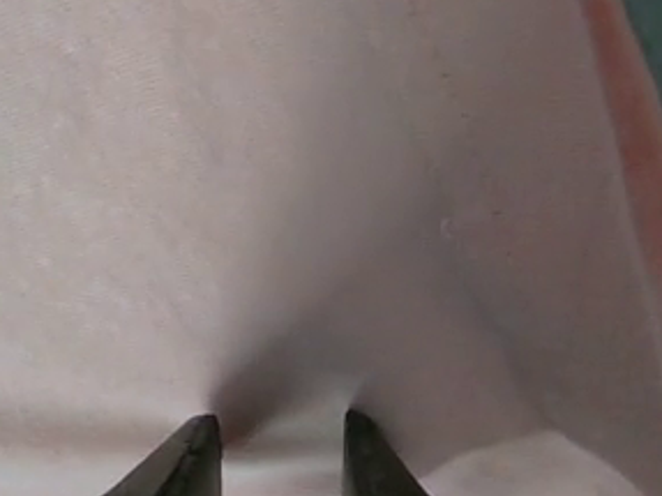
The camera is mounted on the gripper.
distance camera the spot at pixel (386, 31)
Use a full sentence.

From where the picture was taken, the spot at pixel (386, 31) is about 4.3 inches away.

please estimate depth for the spot at pixel (487, 243)
Use a full sentence.

Measured from the camera, the spot at pixel (487, 243) is 4.8 inches away.

Depth to the spot at pixel (547, 374), please. Use a full sentence.

The spot at pixel (547, 374) lies at roughly 5.3 inches from the camera.

Please tell me the depth of the spot at pixel (344, 211) as seen from the camera. Use a full sentence.

The depth at the spot at pixel (344, 211) is 4.9 inches.

When you look at this picture and think about how far things are from the camera, which would you say is nearer, the spot at pixel (607, 24) or the spot at pixel (633, 335)? Use a full sentence.

Measured from the camera, the closer of the spot at pixel (607, 24) and the spot at pixel (633, 335) is the spot at pixel (607, 24).

what is distance of the spot at pixel (450, 38) to the camera
Use a full sentence.

The distance from the camera to the spot at pixel (450, 38) is 4.3 inches.

